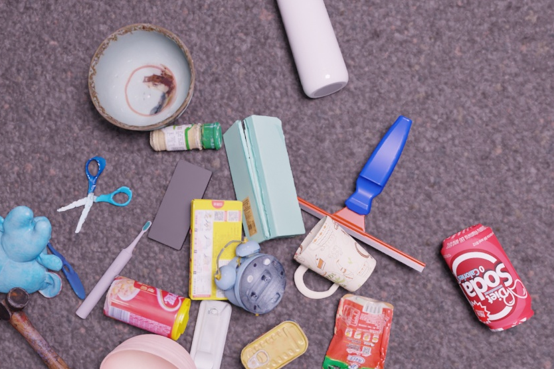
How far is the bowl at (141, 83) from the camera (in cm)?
93.2
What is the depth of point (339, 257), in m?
0.865
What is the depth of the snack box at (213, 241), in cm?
92.5
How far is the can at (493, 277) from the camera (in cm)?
86.6
